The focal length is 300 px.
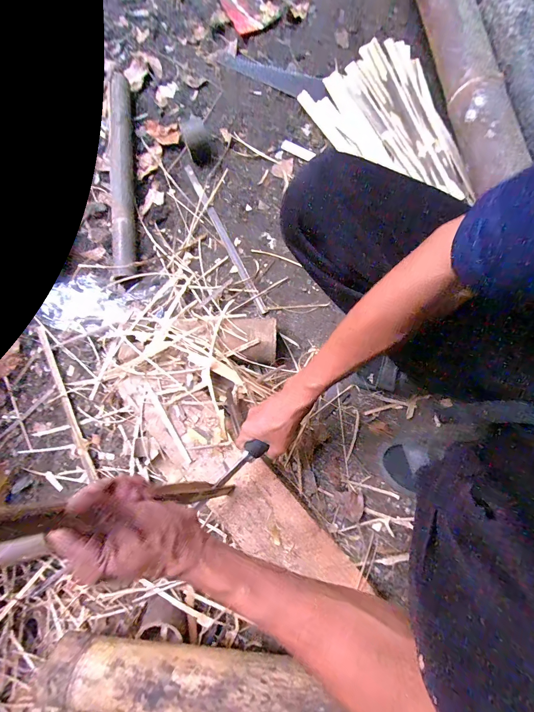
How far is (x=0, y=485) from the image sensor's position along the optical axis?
0.548m

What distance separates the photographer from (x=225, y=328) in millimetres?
540

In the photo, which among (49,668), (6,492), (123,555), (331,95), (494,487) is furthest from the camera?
(331,95)

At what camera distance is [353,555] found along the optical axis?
0.519 metres

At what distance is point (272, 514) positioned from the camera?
1.650 feet

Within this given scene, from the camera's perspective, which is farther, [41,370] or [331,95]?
[331,95]

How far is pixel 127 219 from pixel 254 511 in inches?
24.29

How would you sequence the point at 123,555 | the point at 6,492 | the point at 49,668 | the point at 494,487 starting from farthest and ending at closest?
the point at 6,492, the point at 49,668, the point at 494,487, the point at 123,555

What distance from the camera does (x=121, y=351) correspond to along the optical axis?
54.5 centimetres

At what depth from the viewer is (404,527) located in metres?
0.536

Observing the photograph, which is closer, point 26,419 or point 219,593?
point 219,593

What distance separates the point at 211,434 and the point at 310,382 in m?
0.245

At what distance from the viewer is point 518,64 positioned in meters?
0.554

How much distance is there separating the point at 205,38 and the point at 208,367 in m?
0.832

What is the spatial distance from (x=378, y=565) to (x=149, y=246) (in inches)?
29.49

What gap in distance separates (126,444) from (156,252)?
393 millimetres

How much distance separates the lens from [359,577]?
1.643 ft

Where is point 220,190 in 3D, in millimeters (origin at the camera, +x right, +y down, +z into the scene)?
(-103, -367, 670)

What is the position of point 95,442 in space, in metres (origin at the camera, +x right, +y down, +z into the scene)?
(-0.326, 0.165, 0.577)

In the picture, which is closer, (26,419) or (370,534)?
(370,534)

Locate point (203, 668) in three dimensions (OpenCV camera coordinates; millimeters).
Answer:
(-89, 444, 430)

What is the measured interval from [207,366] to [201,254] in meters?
0.268

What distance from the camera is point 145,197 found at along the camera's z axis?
674mm
